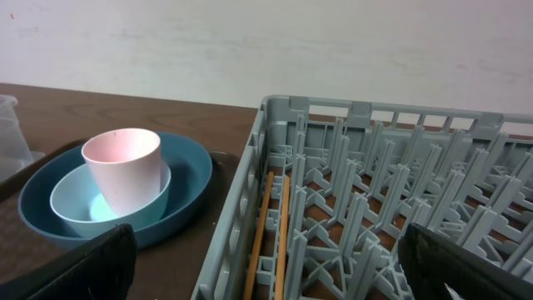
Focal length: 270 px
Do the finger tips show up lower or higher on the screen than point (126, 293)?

higher

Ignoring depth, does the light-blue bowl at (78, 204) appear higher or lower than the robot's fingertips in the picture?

higher

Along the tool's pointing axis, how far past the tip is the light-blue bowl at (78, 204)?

approximately 0.177 m

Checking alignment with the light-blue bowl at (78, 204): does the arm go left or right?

left

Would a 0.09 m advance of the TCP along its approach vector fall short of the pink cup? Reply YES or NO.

YES

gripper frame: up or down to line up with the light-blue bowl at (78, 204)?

down

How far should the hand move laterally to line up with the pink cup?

0.168 m to the left

